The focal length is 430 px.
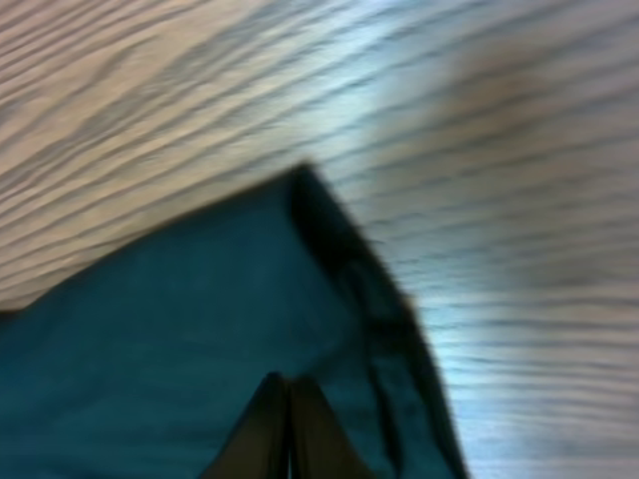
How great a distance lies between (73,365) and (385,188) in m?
0.204

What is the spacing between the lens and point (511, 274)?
0.515ft

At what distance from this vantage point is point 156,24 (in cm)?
15.1

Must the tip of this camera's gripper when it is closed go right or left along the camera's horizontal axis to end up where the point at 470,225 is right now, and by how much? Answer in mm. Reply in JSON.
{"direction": "right", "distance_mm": 59}

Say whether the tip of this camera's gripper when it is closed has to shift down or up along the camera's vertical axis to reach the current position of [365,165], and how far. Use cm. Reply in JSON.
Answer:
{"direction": "up", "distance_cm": 6.0}

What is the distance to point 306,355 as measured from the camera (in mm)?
194

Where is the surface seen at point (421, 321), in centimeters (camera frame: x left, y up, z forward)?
(-4.0, -3.2, 17.4)

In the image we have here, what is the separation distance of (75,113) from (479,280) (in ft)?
0.578

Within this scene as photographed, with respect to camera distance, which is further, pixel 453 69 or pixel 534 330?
pixel 534 330

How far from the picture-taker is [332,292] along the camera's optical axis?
0.586 ft

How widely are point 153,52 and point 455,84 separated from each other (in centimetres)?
10.8

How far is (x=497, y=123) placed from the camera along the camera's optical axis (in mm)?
138

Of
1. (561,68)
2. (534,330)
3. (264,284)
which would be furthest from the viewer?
(264,284)

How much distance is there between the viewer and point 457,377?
0.180 m

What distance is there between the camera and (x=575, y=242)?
0.147 metres

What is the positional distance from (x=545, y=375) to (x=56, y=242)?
22.8 cm

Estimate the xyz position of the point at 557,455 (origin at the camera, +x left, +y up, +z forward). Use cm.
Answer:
(-9.7, -8.9, 18.4)

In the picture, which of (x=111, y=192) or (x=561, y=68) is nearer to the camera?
(x=561, y=68)

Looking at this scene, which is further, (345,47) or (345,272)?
(345,272)

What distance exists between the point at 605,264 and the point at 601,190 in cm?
2.6

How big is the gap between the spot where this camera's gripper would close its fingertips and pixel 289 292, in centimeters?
9.0

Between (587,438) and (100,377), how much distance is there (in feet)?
0.775

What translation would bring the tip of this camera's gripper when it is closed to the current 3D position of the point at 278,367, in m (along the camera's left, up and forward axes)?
(0.012, -0.026, 0.107)

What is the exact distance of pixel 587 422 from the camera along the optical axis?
17.4 centimetres

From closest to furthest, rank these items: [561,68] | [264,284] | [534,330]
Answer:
[561,68] → [534,330] → [264,284]

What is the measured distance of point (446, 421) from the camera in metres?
0.191

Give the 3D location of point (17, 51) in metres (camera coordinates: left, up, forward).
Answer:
(0.126, 0.079, 0.170)
